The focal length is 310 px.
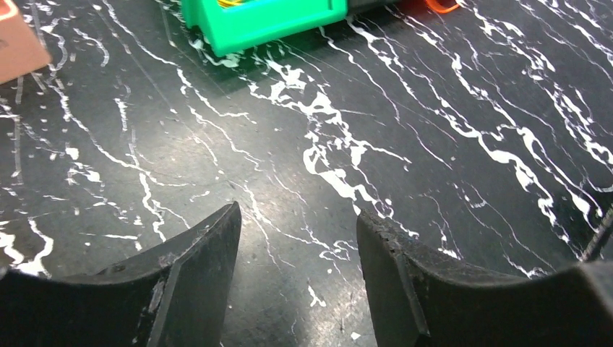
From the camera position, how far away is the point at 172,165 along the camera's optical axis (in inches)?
8.42

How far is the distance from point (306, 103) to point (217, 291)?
0.180 m

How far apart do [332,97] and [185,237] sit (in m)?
0.197

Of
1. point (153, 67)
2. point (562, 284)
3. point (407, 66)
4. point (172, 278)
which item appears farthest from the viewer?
point (407, 66)

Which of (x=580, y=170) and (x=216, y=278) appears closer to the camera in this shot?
(x=216, y=278)

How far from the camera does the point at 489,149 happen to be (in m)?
0.285

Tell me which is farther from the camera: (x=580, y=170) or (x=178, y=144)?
(x=580, y=170)

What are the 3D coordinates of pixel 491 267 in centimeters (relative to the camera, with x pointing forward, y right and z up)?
(24.1, 14.8, -7.1)

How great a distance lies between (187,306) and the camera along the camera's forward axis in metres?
0.084

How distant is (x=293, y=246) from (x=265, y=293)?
0.115ft

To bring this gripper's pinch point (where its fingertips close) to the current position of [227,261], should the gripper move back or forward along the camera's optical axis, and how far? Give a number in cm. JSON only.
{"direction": "back", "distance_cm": 2.2}

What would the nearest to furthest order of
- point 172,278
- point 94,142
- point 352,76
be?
point 172,278 → point 94,142 → point 352,76

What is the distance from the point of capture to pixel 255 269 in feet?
0.661

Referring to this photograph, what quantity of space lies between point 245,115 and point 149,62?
8.5cm

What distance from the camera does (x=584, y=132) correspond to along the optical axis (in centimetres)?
32.4

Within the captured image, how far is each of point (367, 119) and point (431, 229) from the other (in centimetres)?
10.3

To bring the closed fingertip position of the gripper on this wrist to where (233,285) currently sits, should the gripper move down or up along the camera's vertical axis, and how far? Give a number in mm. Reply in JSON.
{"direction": "down", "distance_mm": 51}

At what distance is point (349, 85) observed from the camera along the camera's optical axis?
0.275m

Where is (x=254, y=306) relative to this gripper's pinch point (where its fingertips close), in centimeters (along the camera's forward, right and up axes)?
(4.4, -2.6, -6.3)

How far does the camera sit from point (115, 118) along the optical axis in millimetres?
217

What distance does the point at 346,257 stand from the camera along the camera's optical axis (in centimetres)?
21.8

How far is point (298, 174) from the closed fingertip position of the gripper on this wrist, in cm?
8.5

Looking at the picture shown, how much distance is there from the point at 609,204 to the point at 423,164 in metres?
0.196

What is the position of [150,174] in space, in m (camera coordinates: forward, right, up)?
(0.208, -0.101, 0.001)

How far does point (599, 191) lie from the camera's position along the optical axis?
0.298 m

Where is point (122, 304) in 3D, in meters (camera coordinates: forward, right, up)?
(0.055, -0.031, -0.023)

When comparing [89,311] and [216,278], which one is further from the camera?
[216,278]
